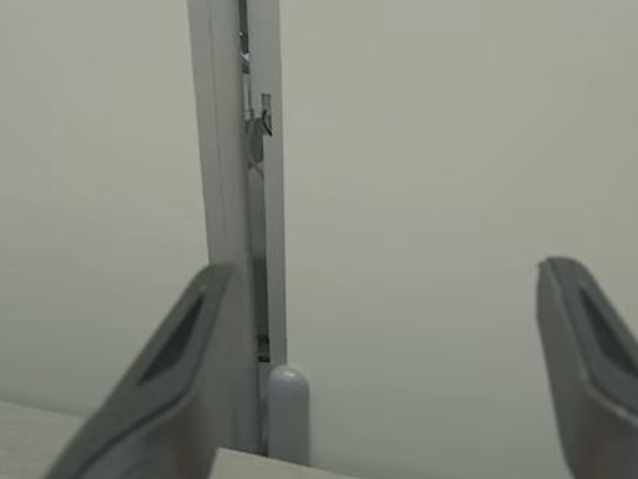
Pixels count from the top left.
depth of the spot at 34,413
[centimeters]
approximately 45.2 cm

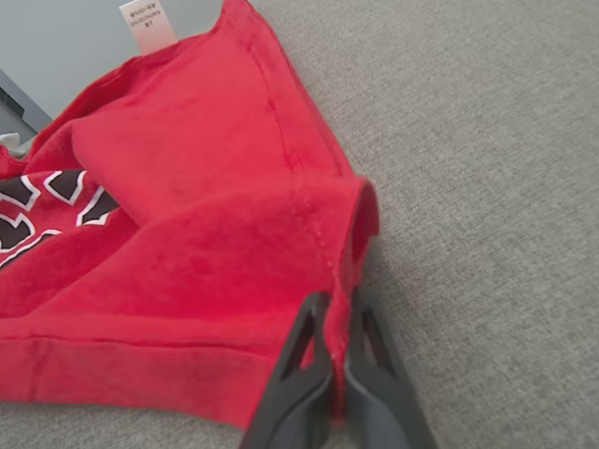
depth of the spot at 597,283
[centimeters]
approximately 11.0 cm

